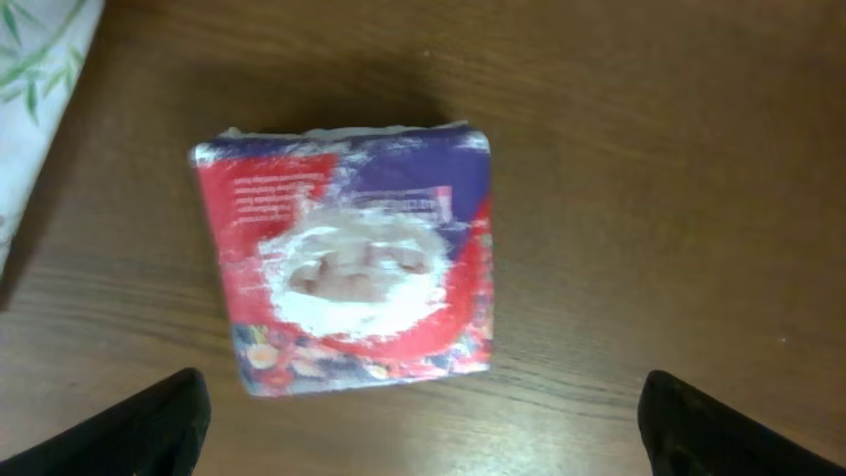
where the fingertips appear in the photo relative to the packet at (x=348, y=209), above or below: below
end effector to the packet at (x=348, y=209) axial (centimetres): 7.8
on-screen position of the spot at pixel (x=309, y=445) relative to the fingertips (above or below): below
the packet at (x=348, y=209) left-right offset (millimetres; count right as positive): -27
